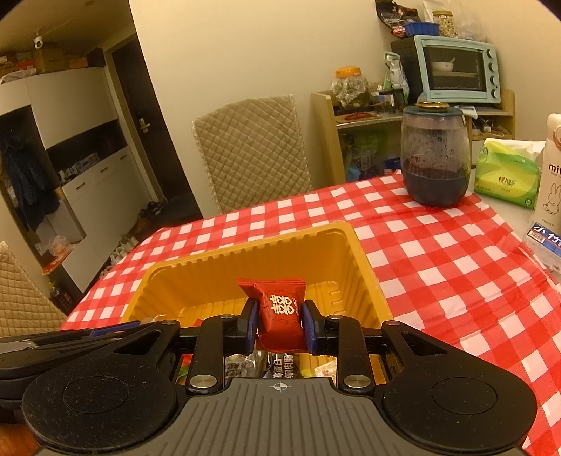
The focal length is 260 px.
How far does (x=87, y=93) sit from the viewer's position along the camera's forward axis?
1830mm

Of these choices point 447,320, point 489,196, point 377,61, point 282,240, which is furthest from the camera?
point 377,61

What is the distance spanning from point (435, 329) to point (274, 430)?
0.244m

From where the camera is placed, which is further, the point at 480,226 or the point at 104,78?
the point at 104,78

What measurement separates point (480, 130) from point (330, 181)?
2.588 ft

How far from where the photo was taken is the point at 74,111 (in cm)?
168.9

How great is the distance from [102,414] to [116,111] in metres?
3.345

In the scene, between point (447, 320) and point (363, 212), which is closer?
point (447, 320)

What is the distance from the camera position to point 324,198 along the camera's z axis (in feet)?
1.671

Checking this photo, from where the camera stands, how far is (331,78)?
1052mm

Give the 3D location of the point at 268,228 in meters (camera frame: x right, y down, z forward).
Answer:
(-0.021, -0.024, 0.467)

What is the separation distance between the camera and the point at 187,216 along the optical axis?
2.590 meters

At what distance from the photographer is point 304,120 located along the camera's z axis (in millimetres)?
1165

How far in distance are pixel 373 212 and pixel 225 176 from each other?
31.46 inches

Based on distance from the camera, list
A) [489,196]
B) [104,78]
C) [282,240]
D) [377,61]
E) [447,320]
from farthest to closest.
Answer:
[104,78] > [377,61] > [489,196] > [282,240] > [447,320]

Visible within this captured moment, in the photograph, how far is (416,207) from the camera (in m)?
0.401

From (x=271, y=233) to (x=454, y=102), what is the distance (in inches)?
39.65

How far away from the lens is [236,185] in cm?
110.1

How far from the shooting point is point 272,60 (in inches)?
39.90

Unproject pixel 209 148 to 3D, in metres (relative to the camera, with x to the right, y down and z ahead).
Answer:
(-0.292, -0.391, 1.014)

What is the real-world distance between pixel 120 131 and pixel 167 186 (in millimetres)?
963

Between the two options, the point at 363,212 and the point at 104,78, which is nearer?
the point at 363,212

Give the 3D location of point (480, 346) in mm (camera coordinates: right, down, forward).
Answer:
(196, 102, 185)
